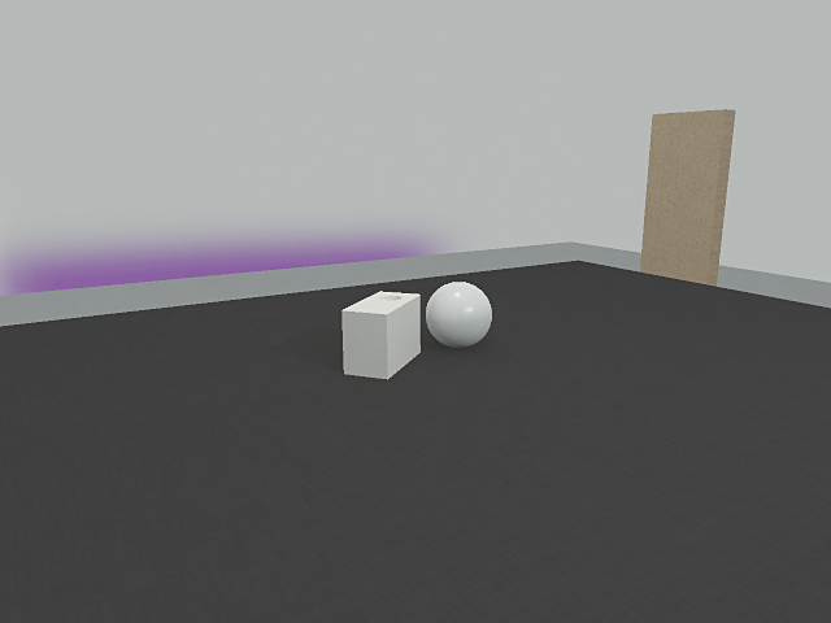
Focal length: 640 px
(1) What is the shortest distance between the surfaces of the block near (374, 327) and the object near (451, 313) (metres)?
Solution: 0.008 m
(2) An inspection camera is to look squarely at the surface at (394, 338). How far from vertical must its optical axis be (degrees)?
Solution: 90°
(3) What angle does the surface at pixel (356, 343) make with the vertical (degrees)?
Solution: 0°
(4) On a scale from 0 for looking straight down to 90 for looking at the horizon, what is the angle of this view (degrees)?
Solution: 76°
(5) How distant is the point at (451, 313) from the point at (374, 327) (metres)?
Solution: 0.074 m
